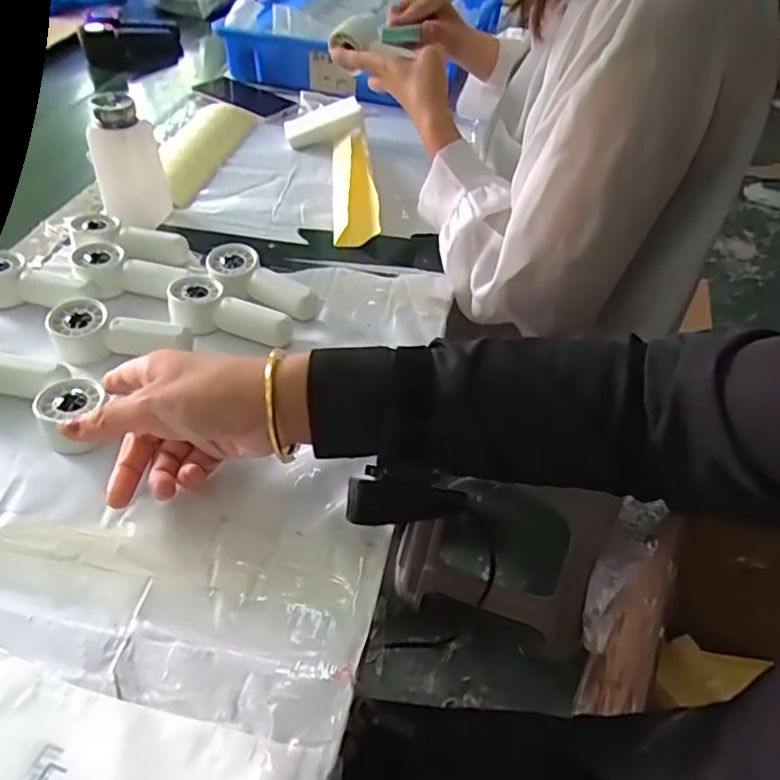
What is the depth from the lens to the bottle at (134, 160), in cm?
63.1
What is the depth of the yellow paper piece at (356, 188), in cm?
73.3
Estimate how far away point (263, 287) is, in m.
0.55
